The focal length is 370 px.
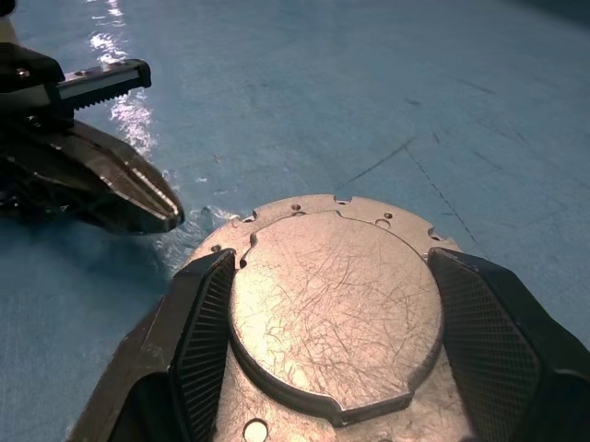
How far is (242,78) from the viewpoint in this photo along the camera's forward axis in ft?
0.90

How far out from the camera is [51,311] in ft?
0.45

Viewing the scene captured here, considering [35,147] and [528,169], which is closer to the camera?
[35,147]

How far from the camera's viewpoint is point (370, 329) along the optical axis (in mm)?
88

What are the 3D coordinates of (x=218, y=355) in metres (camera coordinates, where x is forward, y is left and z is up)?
(0.084, 0.016, -0.031)

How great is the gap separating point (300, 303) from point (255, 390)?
0.02 meters

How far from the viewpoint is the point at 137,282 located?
0.15 meters

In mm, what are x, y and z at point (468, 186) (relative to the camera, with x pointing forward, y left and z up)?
(192, -96, 19)

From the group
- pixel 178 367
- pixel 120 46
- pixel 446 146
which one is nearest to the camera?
pixel 178 367

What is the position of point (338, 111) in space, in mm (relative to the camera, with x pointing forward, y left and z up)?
(244, -34, 74)

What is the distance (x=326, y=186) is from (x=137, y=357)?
0.14 m

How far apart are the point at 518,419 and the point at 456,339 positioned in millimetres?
24

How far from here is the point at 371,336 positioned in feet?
0.28

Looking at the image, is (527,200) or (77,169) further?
(527,200)

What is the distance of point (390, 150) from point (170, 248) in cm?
13.6

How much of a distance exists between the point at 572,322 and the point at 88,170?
185 mm

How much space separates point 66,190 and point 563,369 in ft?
0.46

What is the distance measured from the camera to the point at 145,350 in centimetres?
6.4

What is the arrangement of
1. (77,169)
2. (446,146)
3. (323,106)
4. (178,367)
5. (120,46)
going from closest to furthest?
(178,367)
(77,169)
(446,146)
(323,106)
(120,46)

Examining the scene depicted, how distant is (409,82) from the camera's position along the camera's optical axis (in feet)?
0.91

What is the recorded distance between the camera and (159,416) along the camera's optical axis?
6.2 cm

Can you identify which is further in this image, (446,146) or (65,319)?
(446,146)

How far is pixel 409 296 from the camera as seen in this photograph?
95 mm
